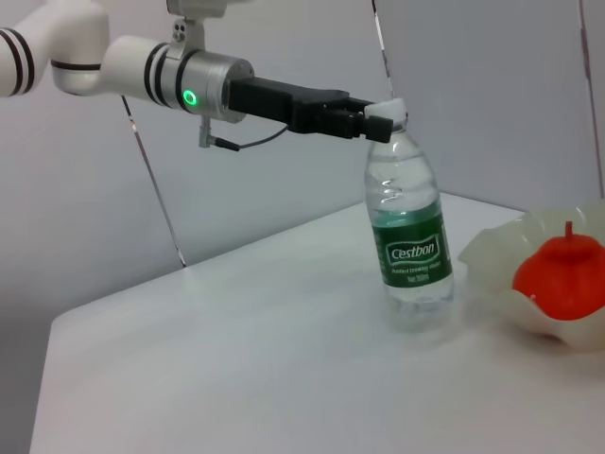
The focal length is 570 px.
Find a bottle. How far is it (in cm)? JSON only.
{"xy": [402, 193], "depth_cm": 47.1}
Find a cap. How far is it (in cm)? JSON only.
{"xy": [393, 109], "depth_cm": 46.2}
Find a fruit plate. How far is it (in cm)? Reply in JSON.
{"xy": [496, 253], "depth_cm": 54.2}
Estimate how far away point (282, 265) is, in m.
0.79
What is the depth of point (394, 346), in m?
0.52
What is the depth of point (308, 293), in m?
0.68
